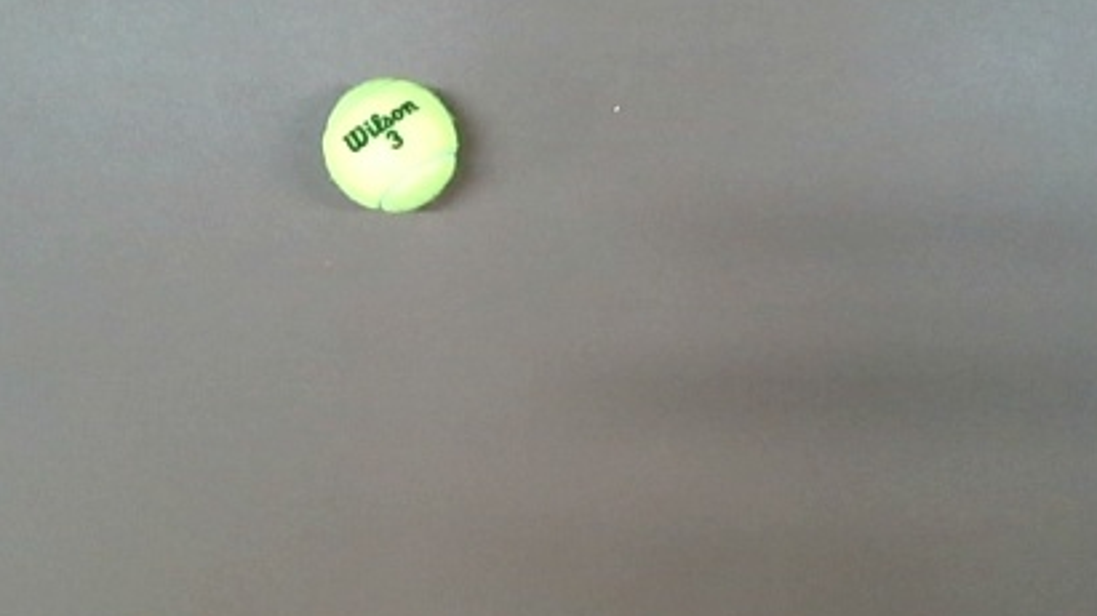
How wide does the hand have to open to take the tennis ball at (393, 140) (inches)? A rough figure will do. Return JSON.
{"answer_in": 3}
